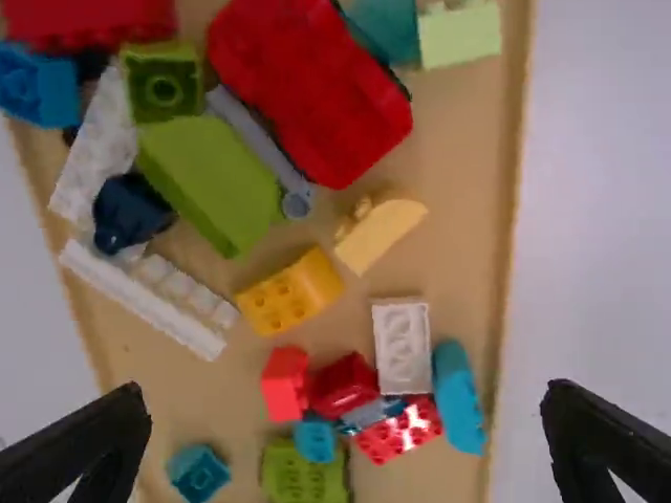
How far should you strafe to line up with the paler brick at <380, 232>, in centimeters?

1.7 centimeters to the right.

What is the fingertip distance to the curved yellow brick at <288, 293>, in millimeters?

About 138 millimeters from the curved yellow brick at <288, 293>.

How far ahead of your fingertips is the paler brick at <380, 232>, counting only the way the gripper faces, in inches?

I'd say 4.5 inches.

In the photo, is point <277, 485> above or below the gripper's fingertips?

In the photo, point <277, 485> is below the gripper's fingertips.

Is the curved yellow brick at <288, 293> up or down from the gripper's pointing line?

In the tool frame, the vertical direction toward the curved yellow brick at <288, 293> is down.

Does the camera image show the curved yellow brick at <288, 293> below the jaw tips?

No.

